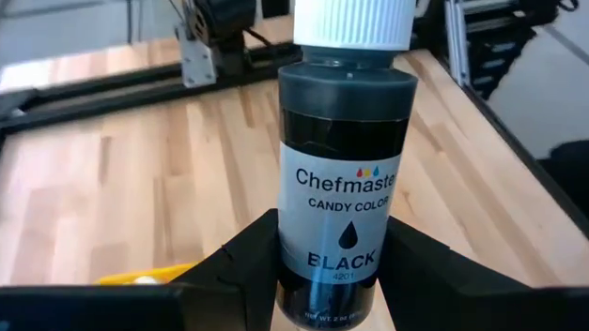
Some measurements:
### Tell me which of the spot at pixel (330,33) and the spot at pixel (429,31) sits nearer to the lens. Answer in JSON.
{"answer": "spot at pixel (330,33)"}

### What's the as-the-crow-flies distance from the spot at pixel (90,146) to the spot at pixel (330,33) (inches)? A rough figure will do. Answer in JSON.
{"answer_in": 20}

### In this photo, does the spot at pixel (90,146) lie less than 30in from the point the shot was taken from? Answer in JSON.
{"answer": true}

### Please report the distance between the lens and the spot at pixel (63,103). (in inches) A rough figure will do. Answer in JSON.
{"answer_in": 19}

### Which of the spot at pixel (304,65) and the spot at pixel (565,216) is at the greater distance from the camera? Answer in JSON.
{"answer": "spot at pixel (565,216)"}

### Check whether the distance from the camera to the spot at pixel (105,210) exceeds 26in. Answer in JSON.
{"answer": false}

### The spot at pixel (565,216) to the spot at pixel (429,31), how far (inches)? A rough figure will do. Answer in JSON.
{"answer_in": 14}

